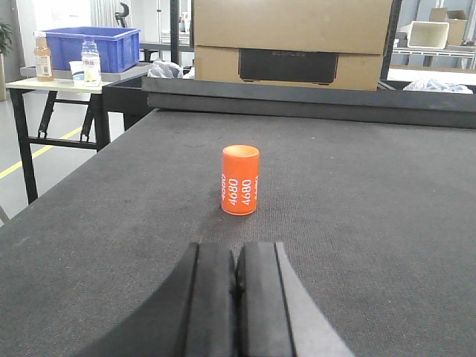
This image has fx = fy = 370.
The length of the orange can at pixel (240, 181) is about 0.3 ft.
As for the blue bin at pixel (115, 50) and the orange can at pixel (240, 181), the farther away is the blue bin.
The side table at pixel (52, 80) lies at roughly 5.0 ft from the camera.
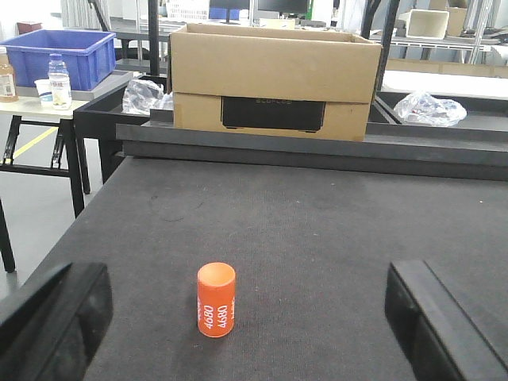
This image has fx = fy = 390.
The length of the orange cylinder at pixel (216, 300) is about 0.3 ft.
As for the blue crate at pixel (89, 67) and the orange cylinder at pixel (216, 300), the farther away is the blue crate.
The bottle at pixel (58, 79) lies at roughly 4.3 ft from the camera.
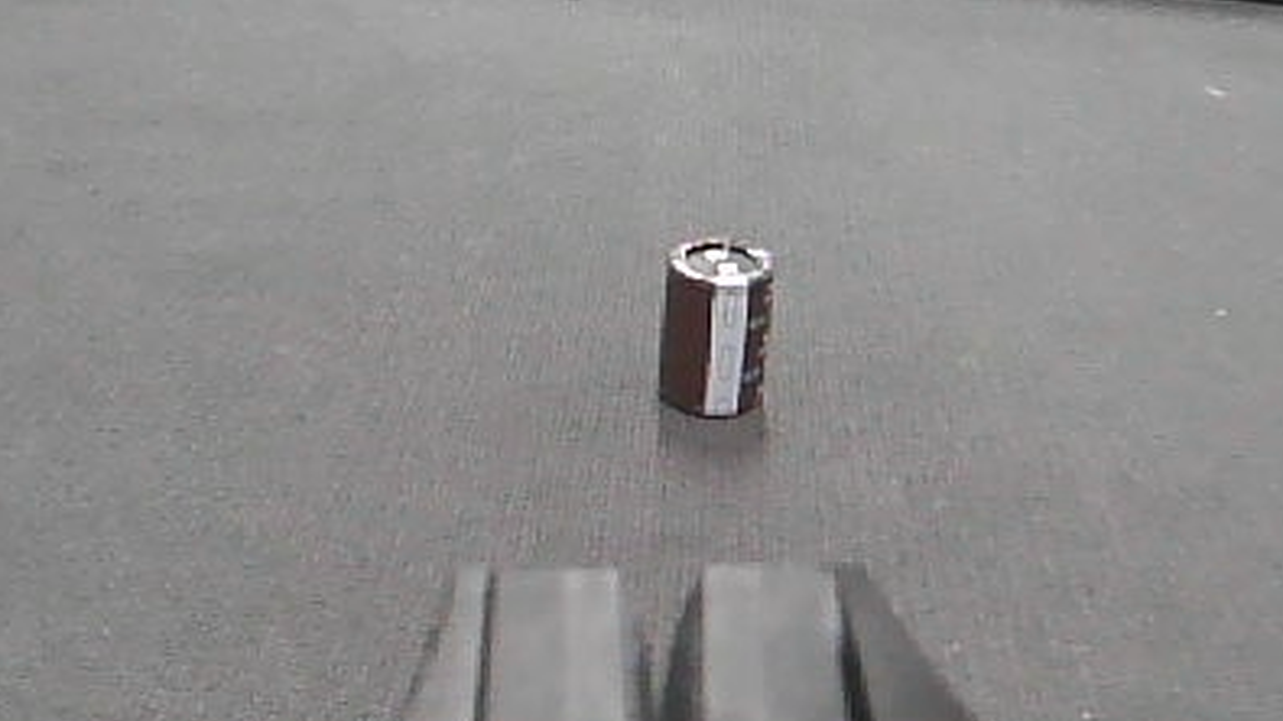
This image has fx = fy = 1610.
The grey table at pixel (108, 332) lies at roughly 1.5 ft from the camera.
